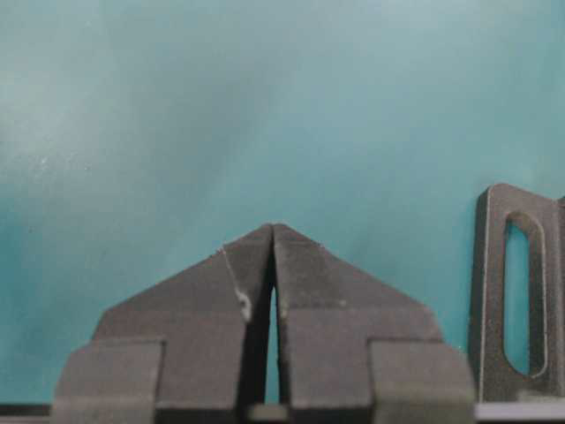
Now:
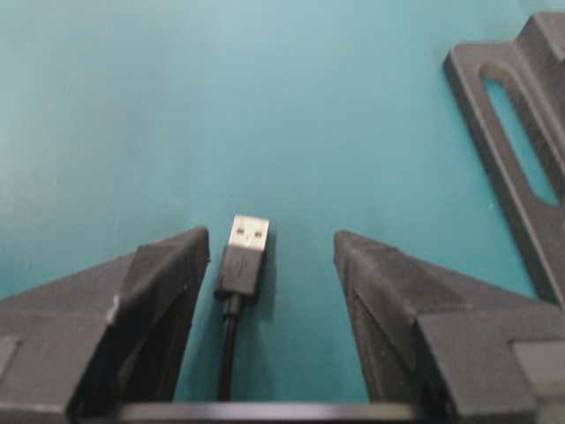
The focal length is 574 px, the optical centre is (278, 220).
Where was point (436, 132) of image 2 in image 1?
[441, 255]
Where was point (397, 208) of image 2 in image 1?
hidden
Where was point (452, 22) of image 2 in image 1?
[509, 161]
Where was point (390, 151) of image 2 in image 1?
[387, 255]
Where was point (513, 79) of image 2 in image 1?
[538, 236]
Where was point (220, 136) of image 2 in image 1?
[238, 181]
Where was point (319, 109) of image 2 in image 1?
[339, 192]
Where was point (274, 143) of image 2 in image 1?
[283, 206]
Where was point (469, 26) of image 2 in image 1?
[525, 170]
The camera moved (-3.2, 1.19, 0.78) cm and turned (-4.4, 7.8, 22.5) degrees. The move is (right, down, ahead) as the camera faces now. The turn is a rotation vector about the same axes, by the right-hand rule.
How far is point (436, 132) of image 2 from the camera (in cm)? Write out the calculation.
In image 1: (441, 255)
Lens distortion: small
Corrected for the turn = (441, 255) rotated by (4.4, -7.8, -22.5) degrees = (354, 163)
Disparity in x = 354 − 436 = -82 px
Pixels from centre = 354 − 278 = 76 px
Depth = (focal length × move right − pixels from centre × move ahead) ÷ disparity = (574 × (-3.2) − 76 × 0.78) ÷ (-82) = (-1836.8 − 59.28) ÷ (-82) = -1896.08 ÷ (-82) = 23.1 cm
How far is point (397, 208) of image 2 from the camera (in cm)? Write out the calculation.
In image 1: hidden, so can't triangulate
Estimated depth ≈ 20.7 cm
